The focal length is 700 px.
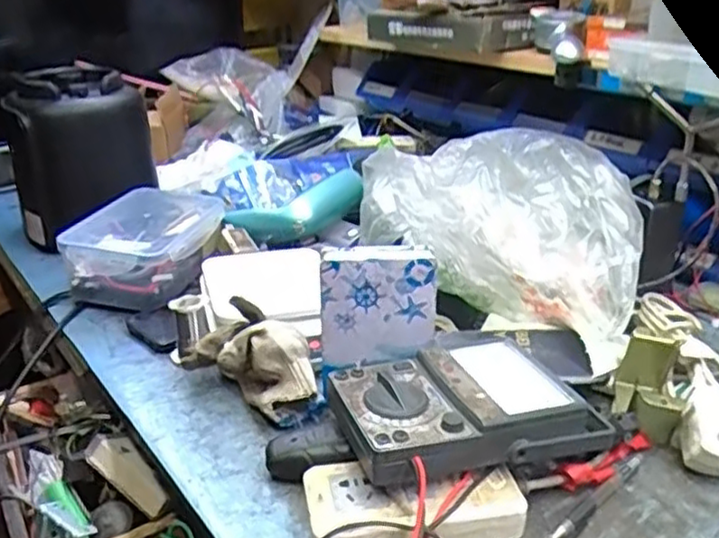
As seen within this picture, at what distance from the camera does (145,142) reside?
1080 millimetres

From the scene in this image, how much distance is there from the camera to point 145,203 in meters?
0.867

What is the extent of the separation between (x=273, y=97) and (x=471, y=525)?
0.974 metres

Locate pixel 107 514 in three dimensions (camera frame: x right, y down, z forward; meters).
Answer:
(-0.226, 0.220, 0.632)

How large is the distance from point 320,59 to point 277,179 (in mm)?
383

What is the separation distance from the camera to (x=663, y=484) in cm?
54.6

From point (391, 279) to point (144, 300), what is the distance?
0.352 meters

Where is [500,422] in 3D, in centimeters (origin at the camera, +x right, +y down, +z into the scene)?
(9.8, 10.6, 48.8)

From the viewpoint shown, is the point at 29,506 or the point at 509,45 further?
the point at 509,45

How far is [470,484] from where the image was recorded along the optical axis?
49.8 cm

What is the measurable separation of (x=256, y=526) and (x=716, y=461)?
1.148ft

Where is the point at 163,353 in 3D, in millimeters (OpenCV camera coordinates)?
(-204, 88, 735)

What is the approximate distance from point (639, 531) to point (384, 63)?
86.9 centimetres

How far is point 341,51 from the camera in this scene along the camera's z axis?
4.314ft

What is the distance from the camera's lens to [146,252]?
31.53 inches

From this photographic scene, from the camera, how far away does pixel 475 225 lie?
65.4 cm

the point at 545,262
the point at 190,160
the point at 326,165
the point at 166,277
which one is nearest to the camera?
the point at 545,262

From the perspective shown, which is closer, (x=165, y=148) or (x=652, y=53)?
(x=652, y=53)

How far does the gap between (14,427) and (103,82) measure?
418 millimetres

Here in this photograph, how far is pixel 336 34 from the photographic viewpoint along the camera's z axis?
119.3 cm

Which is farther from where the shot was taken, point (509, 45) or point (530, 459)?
point (509, 45)

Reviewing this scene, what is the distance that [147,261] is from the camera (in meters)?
0.786

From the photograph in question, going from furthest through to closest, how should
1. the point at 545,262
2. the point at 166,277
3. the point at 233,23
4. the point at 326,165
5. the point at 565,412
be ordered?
the point at 233,23, the point at 326,165, the point at 166,277, the point at 545,262, the point at 565,412
